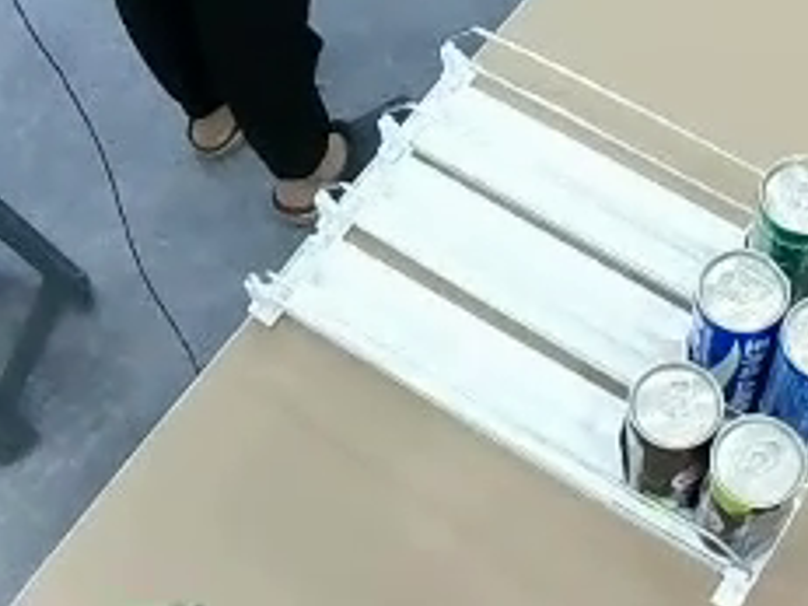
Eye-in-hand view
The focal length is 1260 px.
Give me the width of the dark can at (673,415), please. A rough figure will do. roughly 5 cm
